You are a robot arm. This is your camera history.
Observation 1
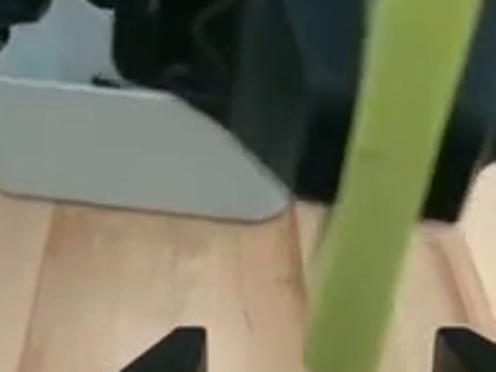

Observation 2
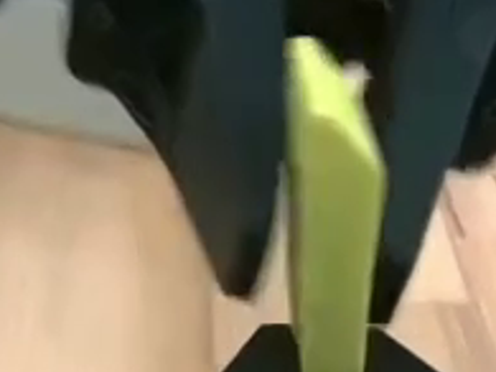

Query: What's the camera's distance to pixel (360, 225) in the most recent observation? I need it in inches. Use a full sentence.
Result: The z-distance from the camera to pixel (360, 225) in the most recent observation is 3.3 inches.
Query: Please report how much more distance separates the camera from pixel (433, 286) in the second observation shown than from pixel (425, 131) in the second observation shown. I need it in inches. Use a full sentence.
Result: The camera's distance to pixel (433, 286) in the second observation shown is greater than its distance to pixel (425, 131) in the second observation shown by 12.4 inches.
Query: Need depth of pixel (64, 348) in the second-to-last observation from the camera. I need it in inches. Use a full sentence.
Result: The distance from the camera to pixel (64, 348) in the second-to-last observation comes out to 15.3 inches.
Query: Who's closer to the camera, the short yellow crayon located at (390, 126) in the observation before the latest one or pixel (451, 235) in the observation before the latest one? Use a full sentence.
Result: For the short yellow crayon located at (390, 126) in the observation before the latest one versus pixel (451, 235) in the observation before the latest one, closer to the camera is the short yellow crayon located at (390, 126) in the observation before the latest one.
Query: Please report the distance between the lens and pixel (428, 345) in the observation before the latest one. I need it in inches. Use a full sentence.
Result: The range from the camera to pixel (428, 345) in the observation before the latest one is 15.6 inches.
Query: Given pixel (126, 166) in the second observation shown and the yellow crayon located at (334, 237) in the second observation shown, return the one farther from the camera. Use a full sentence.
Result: Out of pixel (126, 166) in the second observation shown and the yellow crayon located at (334, 237) in the second observation shown, the one further from the camera is pixel (126, 166) in the second observation shown.
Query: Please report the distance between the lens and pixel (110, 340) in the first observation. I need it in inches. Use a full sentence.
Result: Relative to the camera, pixel (110, 340) in the first observation sits at a depth of 15.5 inches.
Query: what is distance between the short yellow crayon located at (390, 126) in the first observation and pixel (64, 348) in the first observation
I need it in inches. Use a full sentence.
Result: As the crow flies, the short yellow crayon located at (390, 126) in the first observation to pixel (64, 348) in the first observation is 13.6 inches.
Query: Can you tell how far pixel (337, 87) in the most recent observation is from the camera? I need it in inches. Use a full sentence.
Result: As far as I can tell, pixel (337, 87) in the most recent observation is 3.4 inches from the camera.
